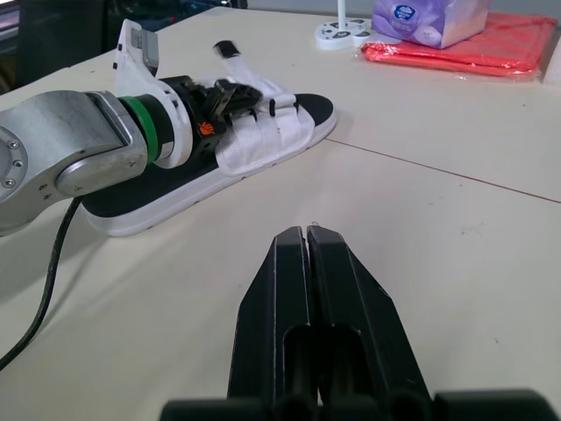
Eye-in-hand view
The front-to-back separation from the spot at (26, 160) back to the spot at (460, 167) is 4.1 inches.
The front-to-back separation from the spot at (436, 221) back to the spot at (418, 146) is 2.7 inches.
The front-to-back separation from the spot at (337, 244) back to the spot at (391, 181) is 7.9 inches.
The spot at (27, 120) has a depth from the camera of 7.3 inches.
